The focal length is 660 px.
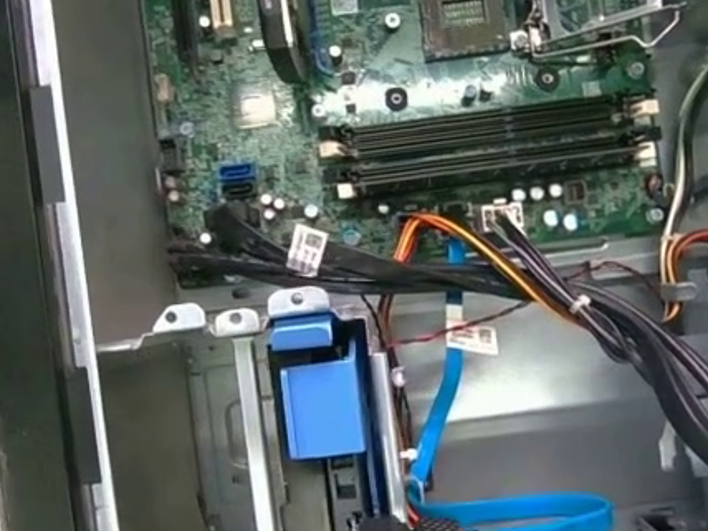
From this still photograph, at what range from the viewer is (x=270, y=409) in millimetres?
191

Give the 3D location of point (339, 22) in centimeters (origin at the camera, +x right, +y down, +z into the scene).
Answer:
(-0.7, -12.1, 33.2)

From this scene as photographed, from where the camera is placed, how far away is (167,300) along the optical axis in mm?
305

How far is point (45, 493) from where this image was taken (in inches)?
6.63

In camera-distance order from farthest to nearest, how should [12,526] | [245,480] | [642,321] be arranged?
[245,480] > [642,321] > [12,526]

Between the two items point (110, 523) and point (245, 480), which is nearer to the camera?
point (110, 523)

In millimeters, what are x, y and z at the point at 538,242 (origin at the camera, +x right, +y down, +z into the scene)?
(91, -11, 323)

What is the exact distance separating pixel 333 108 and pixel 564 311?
150 mm

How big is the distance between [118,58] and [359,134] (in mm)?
113

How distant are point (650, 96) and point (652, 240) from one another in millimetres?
69

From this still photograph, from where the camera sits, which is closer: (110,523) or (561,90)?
(110,523)

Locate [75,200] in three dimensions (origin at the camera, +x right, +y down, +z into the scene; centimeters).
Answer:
(-7.6, -1.7, 18.0)

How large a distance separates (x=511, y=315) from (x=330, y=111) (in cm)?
13.9

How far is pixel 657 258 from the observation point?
1.058ft

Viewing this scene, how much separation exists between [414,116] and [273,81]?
72 millimetres

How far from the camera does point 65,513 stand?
0.552 feet

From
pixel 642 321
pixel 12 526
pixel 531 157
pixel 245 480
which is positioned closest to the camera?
pixel 12 526

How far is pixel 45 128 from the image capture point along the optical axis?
0.587 feet

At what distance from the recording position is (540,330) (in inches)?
13.32

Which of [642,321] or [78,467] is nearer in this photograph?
[78,467]

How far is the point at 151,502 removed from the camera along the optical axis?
0.826 ft

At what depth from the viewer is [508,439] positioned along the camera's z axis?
33.6cm

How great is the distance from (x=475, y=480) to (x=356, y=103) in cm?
20.2
